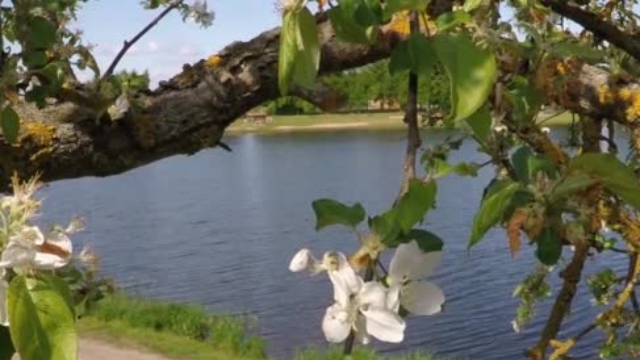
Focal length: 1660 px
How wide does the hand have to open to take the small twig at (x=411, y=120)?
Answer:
around 0.007 meters
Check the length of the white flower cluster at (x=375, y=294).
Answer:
around 0.078 meters
